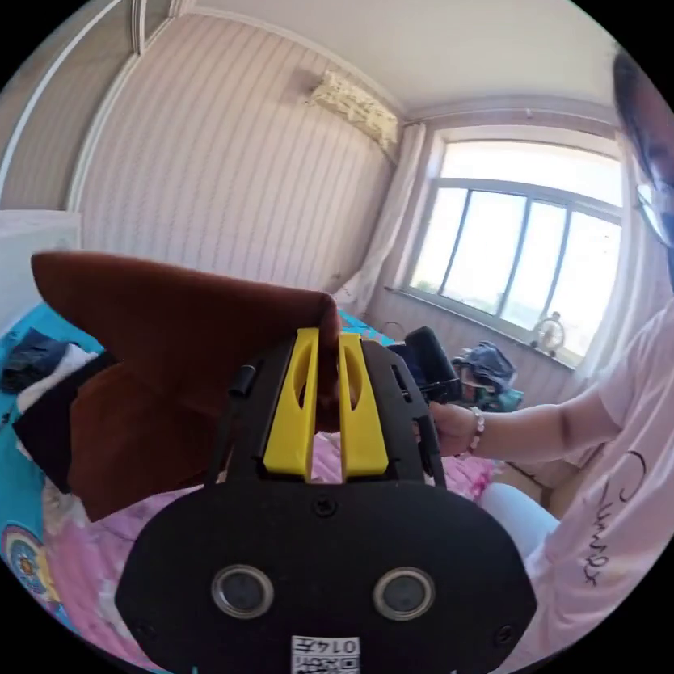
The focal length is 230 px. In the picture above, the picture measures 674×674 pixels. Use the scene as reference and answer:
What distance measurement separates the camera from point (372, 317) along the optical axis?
7.900ft

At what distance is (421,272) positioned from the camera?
2.145 meters

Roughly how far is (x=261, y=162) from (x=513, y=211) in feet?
7.029

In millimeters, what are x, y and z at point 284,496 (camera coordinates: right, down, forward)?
(-13, 40, 49)

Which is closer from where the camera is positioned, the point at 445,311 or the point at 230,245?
the point at 230,245

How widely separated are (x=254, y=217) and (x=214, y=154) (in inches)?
22.66

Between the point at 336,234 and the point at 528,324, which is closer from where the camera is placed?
the point at 528,324

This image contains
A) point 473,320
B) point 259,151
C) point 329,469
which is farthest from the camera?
point 473,320

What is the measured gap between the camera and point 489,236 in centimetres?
164.8

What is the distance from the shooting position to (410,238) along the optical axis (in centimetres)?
206.8

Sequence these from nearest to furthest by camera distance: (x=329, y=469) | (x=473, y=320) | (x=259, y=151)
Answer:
(x=329, y=469), (x=259, y=151), (x=473, y=320)

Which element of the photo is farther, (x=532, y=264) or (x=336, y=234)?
(x=336, y=234)

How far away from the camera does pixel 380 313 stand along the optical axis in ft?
7.719

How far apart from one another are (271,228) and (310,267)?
51.6cm

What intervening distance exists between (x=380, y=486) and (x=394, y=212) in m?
2.376

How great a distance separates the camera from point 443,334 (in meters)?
1.929

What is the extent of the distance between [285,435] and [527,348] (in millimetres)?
2001

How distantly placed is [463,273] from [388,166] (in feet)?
4.501

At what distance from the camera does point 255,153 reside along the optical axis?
4.223ft

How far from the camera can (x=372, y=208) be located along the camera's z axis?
83.04 inches

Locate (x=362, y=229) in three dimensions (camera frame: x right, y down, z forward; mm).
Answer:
(262, -1086, 2154)

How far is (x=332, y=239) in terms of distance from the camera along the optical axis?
2.007 metres

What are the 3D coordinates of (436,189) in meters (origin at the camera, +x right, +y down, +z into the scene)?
(1.065, -1.546, 1.967)
